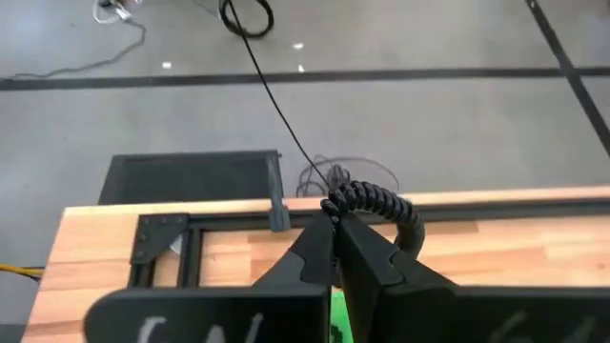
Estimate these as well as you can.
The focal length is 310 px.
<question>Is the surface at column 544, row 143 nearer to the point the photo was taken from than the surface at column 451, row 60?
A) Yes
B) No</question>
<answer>A</answer>
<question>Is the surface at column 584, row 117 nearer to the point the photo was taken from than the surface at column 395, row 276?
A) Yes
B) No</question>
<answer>B</answer>
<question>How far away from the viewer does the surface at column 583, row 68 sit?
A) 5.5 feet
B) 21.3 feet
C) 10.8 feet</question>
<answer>A</answer>
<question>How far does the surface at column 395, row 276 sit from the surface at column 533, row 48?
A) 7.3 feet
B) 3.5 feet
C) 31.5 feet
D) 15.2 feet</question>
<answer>A</answer>
